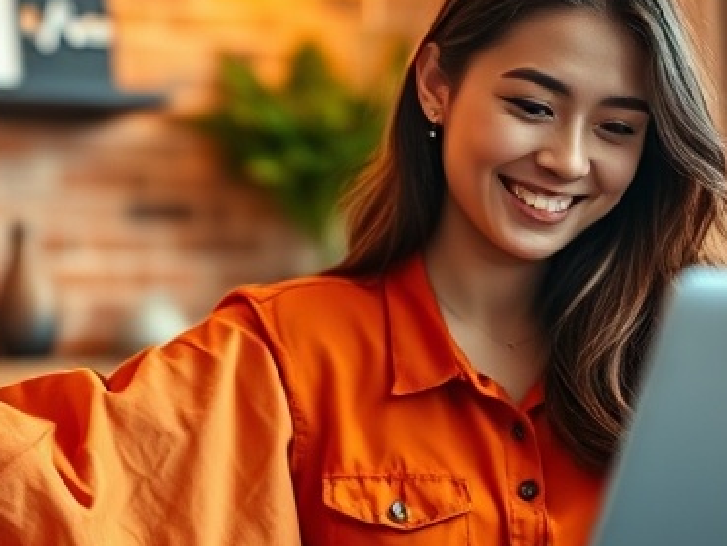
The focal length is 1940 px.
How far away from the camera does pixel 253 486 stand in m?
1.50

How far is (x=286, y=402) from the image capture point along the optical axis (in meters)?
1.56

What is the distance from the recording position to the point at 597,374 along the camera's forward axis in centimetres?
166

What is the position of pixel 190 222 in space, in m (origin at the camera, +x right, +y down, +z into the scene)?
(-0.41, -0.12, 4.58)

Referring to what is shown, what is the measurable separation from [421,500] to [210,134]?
3.12 m

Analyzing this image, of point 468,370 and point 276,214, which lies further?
point 276,214

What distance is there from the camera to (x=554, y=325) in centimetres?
173

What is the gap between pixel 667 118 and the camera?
1667 mm

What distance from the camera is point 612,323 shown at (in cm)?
169

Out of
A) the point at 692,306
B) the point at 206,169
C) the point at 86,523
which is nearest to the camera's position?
the point at 692,306

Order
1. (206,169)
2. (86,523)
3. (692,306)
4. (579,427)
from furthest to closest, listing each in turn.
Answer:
(206,169)
(579,427)
(86,523)
(692,306)

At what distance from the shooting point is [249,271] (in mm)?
4640

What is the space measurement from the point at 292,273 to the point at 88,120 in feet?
2.01

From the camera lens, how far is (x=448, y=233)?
1.76 metres

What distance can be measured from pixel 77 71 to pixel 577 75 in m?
2.86

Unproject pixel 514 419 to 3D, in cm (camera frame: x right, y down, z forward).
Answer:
(13, 12, 164)

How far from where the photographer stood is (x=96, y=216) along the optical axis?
14.7ft

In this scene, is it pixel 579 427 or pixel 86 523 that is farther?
pixel 579 427

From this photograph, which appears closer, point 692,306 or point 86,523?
point 692,306

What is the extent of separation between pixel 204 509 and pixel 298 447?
127 mm

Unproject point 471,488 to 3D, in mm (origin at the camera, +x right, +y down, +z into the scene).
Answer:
(88, 175, 1578)

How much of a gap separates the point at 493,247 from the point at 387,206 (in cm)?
12

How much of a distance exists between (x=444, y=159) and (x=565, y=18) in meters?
0.18
